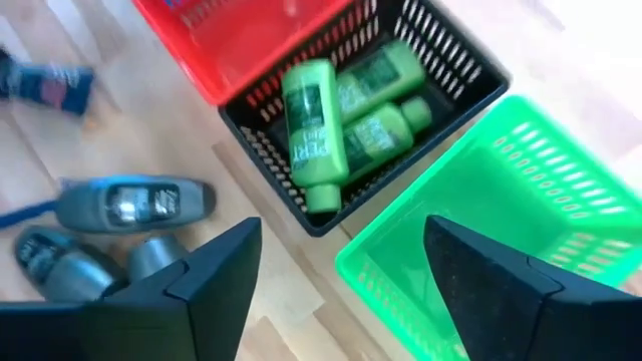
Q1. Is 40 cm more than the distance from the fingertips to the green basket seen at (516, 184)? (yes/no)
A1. Yes.

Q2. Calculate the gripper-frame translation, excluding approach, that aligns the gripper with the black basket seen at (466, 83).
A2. Right: 9.1 cm / up: 3.9 cm.

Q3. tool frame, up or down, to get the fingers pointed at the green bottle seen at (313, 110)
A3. Up.

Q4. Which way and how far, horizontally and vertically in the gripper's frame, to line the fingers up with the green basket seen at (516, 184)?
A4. Right: 13.3 cm / down: 3.1 cm.

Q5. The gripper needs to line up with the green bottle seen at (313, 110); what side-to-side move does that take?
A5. Left: 1.4 cm.

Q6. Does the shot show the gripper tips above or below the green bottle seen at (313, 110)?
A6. Below.

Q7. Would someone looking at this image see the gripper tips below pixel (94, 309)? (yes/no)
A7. No.

